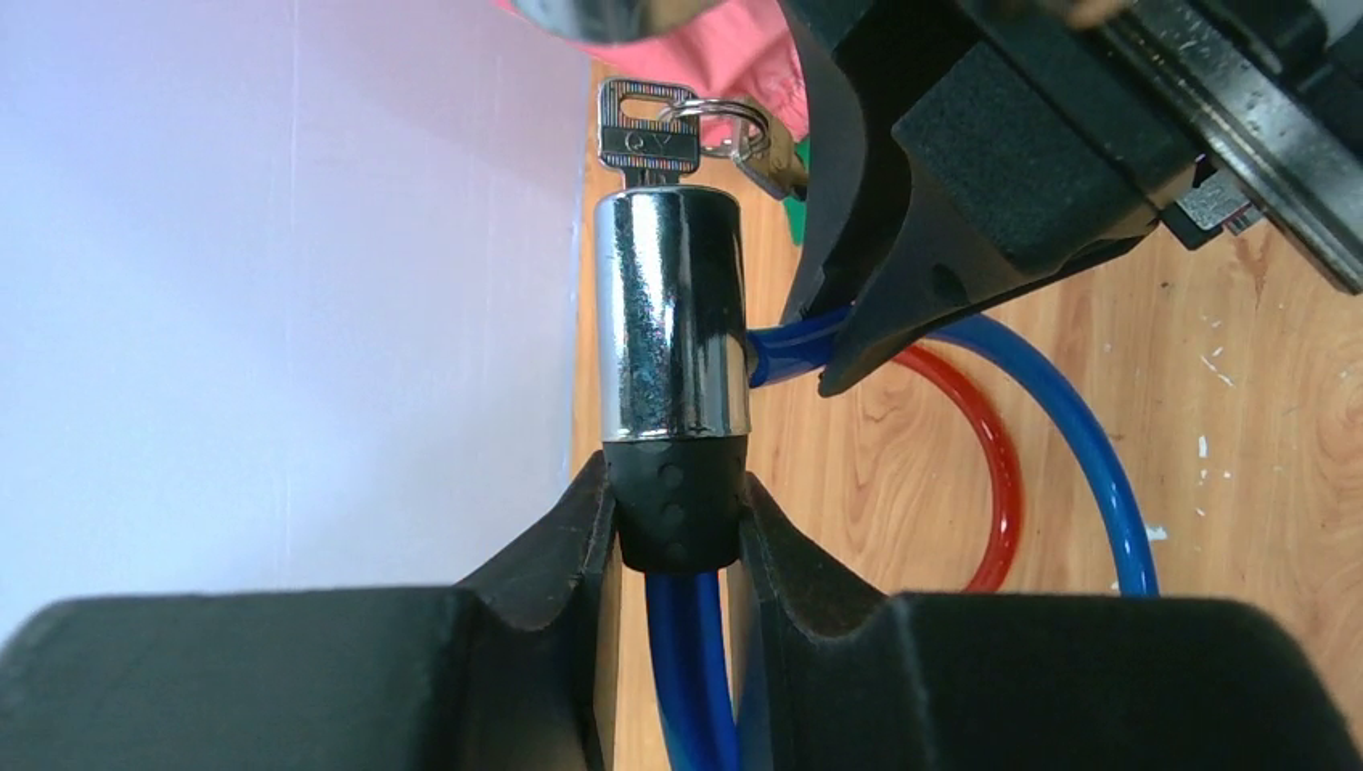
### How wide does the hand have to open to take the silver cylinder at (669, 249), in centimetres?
Approx. 2.2 cm.

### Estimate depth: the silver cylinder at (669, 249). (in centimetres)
Approx. 9.9 cm.

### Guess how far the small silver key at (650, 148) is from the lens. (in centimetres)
Approx. 11.1 cm.

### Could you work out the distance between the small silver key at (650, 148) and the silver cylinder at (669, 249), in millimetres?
Approx. 22 mm.

